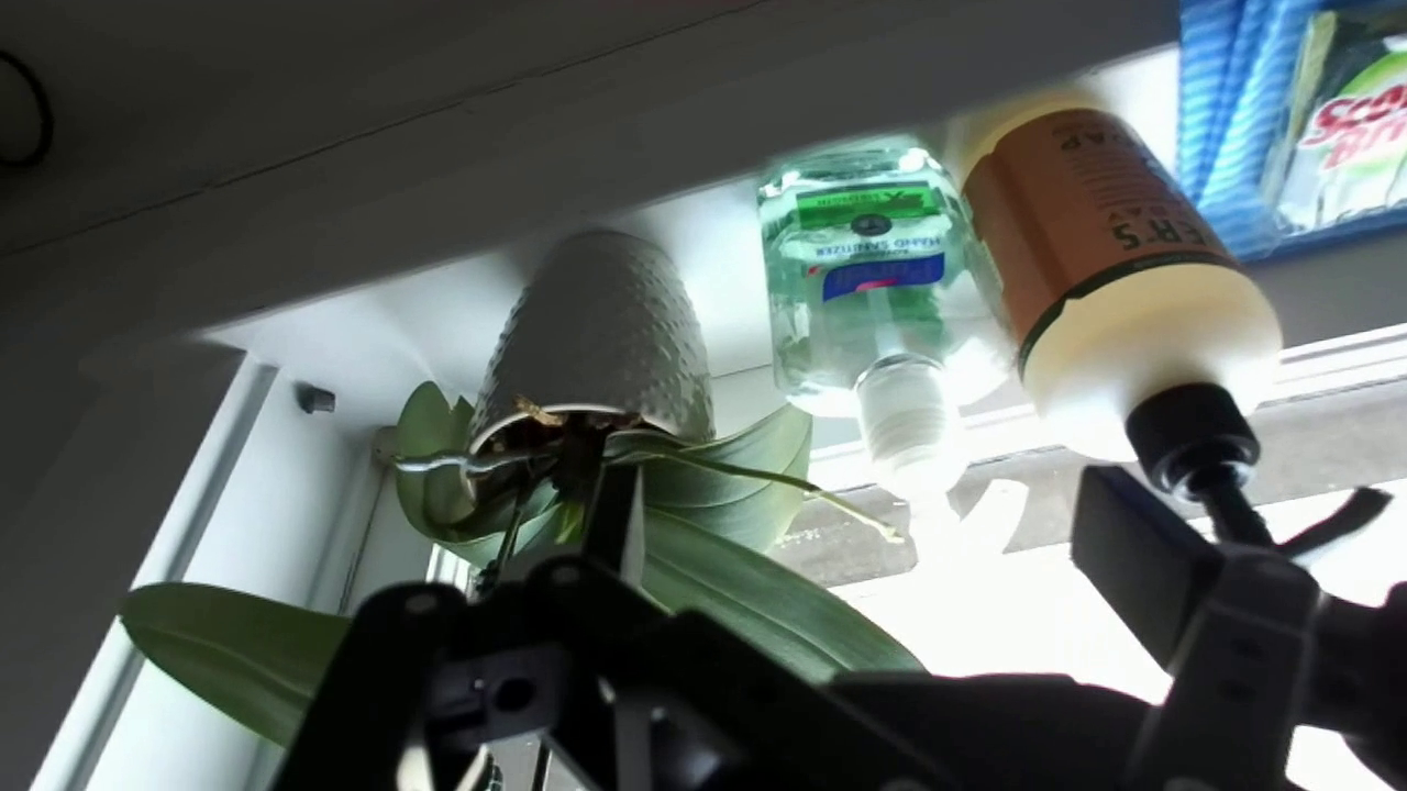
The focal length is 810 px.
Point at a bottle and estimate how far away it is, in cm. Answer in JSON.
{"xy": [892, 347], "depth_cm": 23.1}
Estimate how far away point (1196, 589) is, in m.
0.123
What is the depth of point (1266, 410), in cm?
33.7
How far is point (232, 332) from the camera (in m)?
0.352
